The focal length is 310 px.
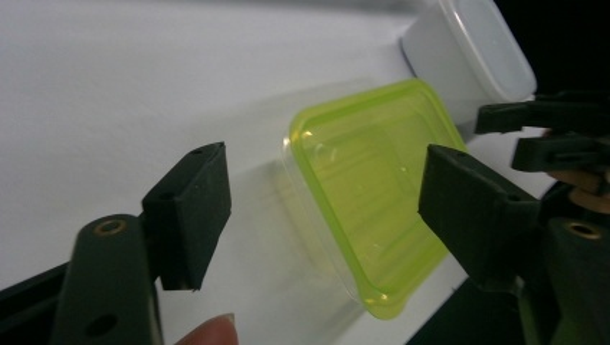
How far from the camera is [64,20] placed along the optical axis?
159 mm

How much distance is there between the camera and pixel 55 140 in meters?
0.140

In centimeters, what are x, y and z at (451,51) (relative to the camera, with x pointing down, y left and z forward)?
(-11.2, -13.4, 28.5)

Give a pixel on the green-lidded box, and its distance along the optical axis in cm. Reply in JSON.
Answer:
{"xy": [367, 194], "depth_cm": 23.3}

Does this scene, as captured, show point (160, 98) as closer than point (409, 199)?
Yes

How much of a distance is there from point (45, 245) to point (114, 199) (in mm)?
31

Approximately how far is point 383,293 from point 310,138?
110 millimetres

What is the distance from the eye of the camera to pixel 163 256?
7.6 centimetres

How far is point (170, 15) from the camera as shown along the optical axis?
0.195 m

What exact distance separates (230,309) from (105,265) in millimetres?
111

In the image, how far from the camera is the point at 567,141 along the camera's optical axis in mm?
196

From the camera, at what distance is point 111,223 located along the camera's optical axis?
0.236ft

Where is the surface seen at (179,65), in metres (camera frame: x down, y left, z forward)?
(-0.064, 0.076, 0.186)

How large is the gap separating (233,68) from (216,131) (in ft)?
0.165

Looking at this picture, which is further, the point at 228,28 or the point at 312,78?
the point at 312,78

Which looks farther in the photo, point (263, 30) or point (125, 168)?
point (263, 30)

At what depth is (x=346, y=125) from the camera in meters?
0.235

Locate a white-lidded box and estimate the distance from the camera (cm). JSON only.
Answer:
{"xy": [469, 49], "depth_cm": 27.2}

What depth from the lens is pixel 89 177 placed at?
14.2 centimetres
